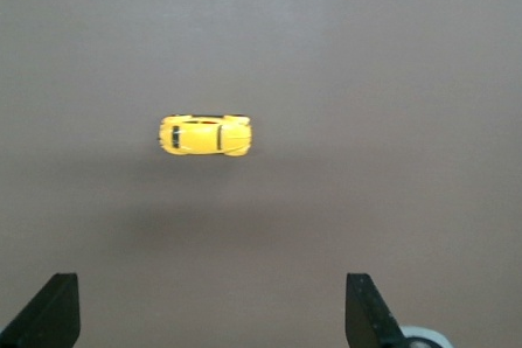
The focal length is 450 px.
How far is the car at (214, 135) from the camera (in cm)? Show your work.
Real size ≈ 10.9 cm
Endpoints: (159, 135), (251, 135)
Apparent size = 251 − 159 = 92 px
Distance = focal length × real size ÷ apparent size = 450 × 10.9 ÷ 92 = 53.3 cm
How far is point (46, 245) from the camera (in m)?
0.550
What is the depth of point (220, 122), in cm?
52.9
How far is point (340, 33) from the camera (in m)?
0.546
